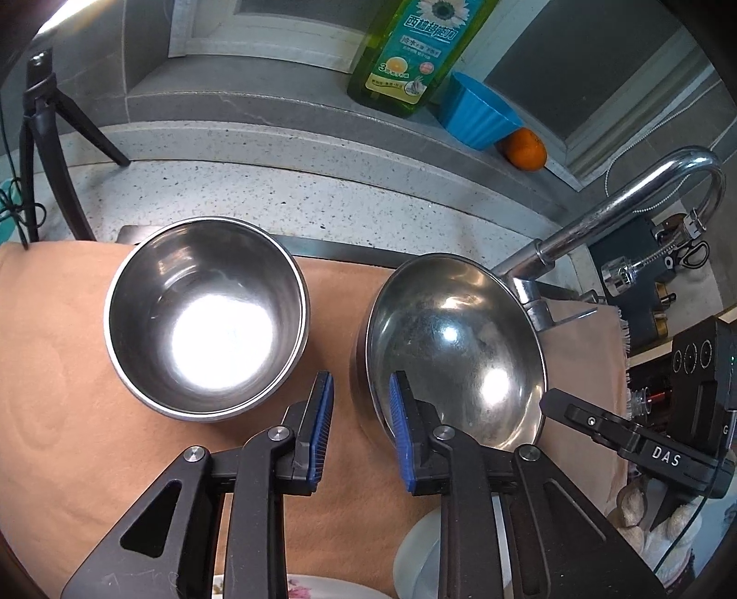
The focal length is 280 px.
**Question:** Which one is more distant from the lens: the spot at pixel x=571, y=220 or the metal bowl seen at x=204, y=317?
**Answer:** the spot at pixel x=571, y=220

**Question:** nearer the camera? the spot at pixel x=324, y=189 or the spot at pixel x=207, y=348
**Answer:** the spot at pixel x=207, y=348

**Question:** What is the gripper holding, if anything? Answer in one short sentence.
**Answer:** It doesn't appear to be holding anything; its jaws are open by the right-hand bowl's rim.

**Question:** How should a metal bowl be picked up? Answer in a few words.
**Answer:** Grip it by the rim.

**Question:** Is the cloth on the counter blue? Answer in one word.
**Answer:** No

